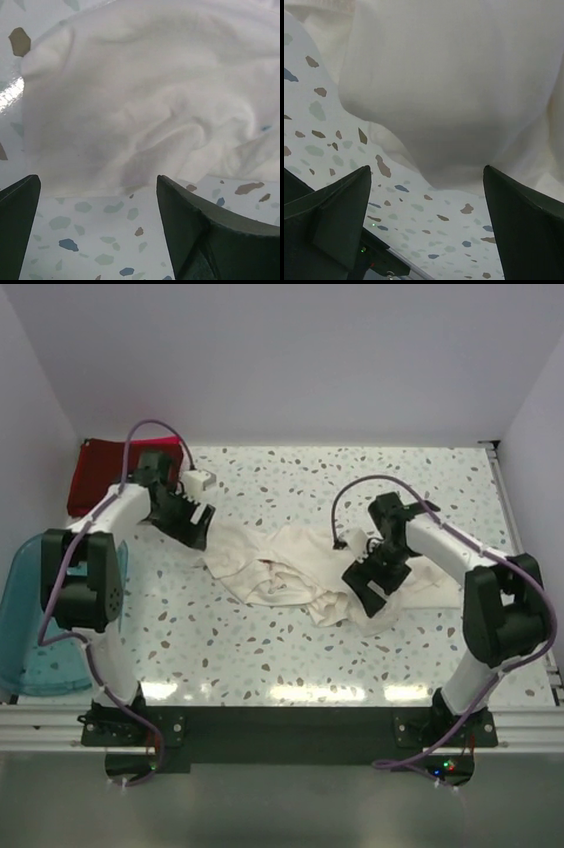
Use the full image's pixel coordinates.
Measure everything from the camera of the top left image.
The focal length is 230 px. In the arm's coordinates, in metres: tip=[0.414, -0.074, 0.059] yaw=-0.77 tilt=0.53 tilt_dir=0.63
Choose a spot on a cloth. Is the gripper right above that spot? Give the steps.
Cloth: pixel (141, 99)
Where the gripper would land: (93, 154)
Gap right in the image ≈ 0.038 m
Gap up in the image ≈ 0.045 m
Image right, in the arm's axes = (cos(yaw), sin(yaw)) = (cos(-0.77), sin(-0.77)) = (0.718, -0.696)
Image up, in the arm's axes = (-sin(yaw), cos(yaw)) = (0.696, 0.718)
Move = gap right * image right + gap up * image up = 0.038 * (0.718, -0.696) + 0.045 * (0.696, 0.718) = (0.059, 0.006) m
New position = tip + move = (0.414, -0.074) + (0.059, 0.006) = (0.473, -0.068) m
Length of the move = sqrt(0.059^2 + 0.006^2) = 0.059 m
Lined up (within 0.02 m)? 0.059 >= 0.02, so no
